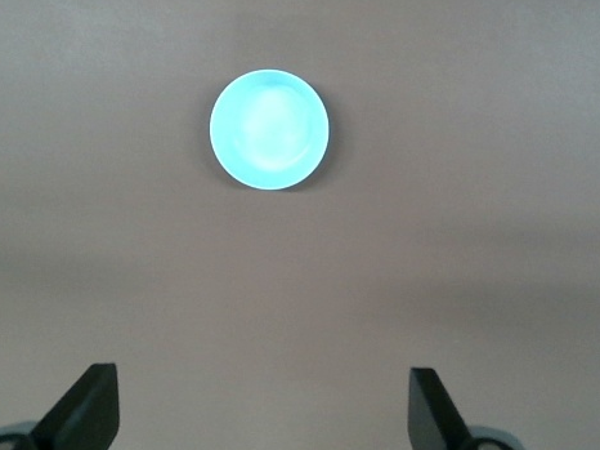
(1) Is the blue bowl at (271, 132) inside 80 centimetres of the manipulator's finger tips? Write 1 for yes and 0 for no.
Solution: 1
